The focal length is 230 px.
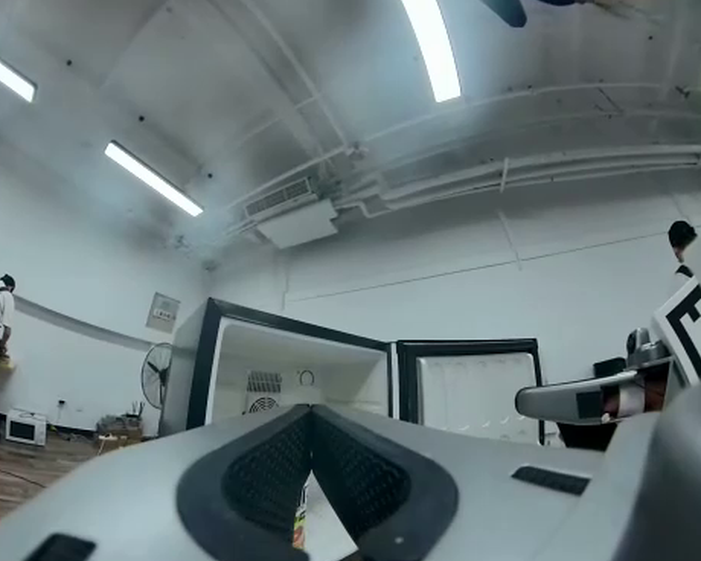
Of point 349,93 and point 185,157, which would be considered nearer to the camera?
point 349,93

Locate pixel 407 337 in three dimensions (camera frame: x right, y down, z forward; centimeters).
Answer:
(57.9, 56.7, 225.5)

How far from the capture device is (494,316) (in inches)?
79.16

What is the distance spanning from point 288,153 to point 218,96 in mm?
977

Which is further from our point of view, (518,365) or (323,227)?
(323,227)

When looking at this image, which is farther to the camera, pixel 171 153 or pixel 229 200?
pixel 229 200

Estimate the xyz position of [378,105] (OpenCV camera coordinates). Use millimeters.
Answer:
(331, -1779, 2059)

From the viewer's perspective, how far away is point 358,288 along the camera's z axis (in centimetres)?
268.2

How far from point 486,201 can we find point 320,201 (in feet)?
6.26

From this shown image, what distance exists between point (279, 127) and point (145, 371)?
3246mm

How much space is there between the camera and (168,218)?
281.0 centimetres

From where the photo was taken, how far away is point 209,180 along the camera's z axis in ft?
8.42

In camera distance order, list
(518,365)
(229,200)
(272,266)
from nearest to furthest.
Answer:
(518,365)
(229,200)
(272,266)

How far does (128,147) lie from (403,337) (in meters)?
3.88

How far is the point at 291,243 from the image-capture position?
3.04 meters

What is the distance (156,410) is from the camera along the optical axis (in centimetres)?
214.9

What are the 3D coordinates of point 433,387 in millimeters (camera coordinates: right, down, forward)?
(188, 234, 471)

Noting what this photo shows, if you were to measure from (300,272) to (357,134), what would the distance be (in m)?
1.86

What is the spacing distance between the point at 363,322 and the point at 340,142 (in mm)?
2053

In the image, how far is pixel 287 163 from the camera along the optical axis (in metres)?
2.56

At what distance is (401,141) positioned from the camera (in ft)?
7.80

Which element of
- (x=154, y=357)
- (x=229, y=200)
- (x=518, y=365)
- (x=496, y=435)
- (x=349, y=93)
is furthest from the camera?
(x=229, y=200)

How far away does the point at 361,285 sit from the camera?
2678 mm
